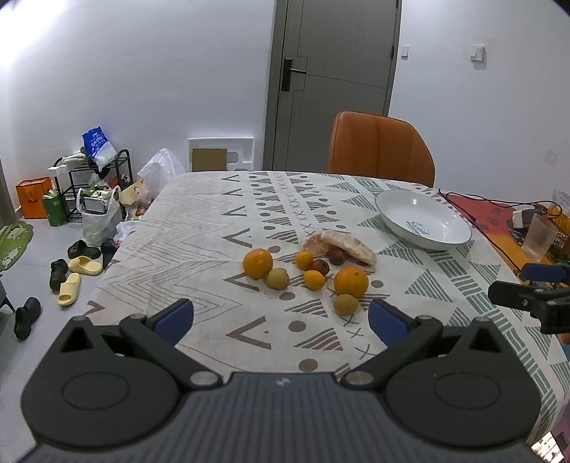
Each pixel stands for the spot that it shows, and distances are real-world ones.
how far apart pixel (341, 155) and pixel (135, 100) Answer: They're about 1.51 m apart.
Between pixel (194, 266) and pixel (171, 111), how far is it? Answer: Approximately 1.62 m.
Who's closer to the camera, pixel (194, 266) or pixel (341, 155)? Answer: Pixel (194, 266).
